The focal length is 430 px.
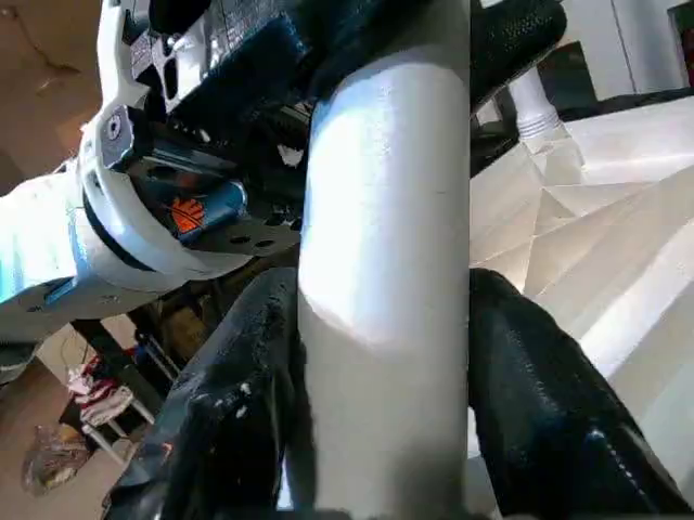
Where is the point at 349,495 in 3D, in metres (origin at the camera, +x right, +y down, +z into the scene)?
(0.001, 0.043, 0.077)

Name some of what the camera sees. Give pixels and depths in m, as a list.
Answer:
- leg (385, 270): 0.080 m

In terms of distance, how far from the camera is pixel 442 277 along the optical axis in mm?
82

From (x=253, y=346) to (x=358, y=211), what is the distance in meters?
0.032

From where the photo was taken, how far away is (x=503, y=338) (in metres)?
0.077

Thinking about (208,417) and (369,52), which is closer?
(208,417)

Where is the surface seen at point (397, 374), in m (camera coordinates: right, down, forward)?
(0.009, 0.021, 0.077)

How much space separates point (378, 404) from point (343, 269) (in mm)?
26

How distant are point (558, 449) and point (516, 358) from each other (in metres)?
0.016

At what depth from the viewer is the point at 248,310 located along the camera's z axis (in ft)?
0.274

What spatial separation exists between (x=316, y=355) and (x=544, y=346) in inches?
1.63

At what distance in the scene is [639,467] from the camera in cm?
5.4

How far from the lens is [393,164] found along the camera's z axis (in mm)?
84

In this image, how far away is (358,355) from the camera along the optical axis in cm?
7.8

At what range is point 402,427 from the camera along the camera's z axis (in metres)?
0.076

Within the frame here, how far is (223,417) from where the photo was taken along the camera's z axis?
0.063 meters
